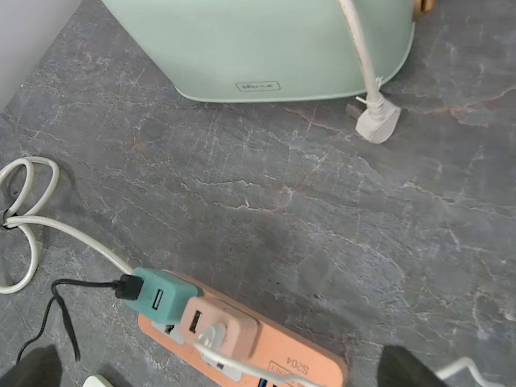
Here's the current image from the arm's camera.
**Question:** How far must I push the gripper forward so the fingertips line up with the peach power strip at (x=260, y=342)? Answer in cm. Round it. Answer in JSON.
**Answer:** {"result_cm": 11}

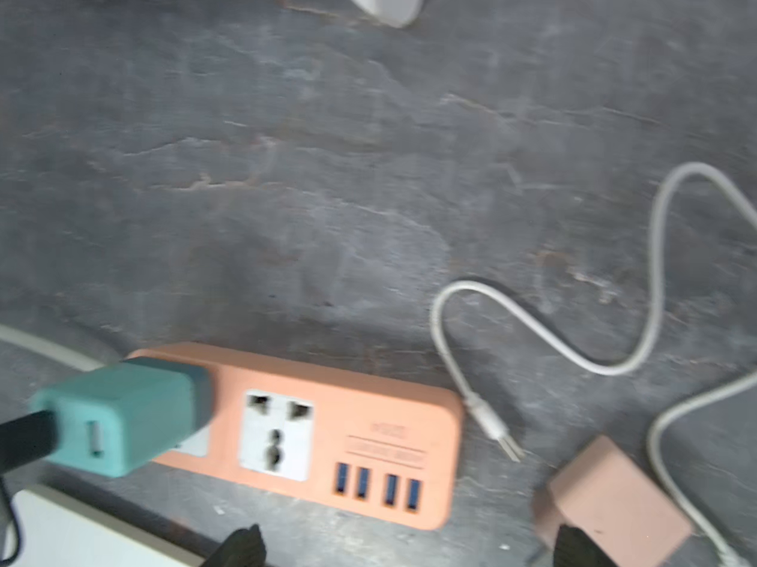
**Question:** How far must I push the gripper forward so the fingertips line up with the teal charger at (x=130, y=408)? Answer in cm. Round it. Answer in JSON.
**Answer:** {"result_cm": 5}

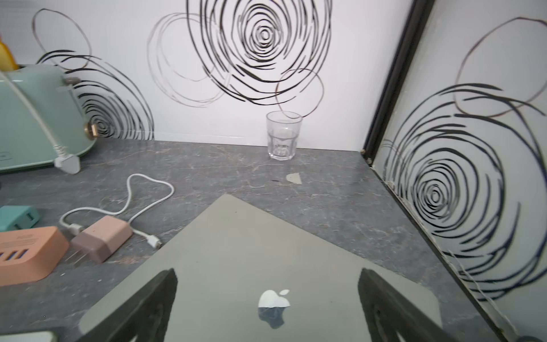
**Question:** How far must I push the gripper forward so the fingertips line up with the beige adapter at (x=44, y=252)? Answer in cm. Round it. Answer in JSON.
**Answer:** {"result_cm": 9}

